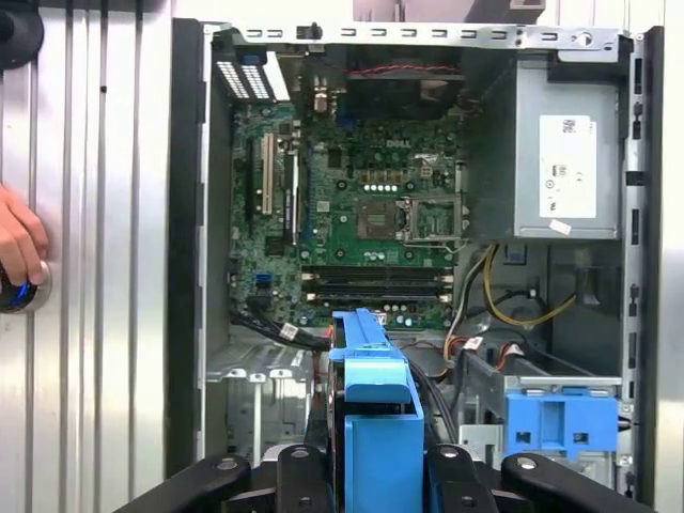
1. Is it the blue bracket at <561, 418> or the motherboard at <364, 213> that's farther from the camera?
motherboard
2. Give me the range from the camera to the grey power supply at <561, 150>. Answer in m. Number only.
0.321
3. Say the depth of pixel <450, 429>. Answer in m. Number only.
0.371
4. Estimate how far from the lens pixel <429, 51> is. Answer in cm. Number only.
31.4
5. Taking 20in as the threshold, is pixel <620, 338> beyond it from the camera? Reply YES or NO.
NO
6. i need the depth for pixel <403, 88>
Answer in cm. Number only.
34.3
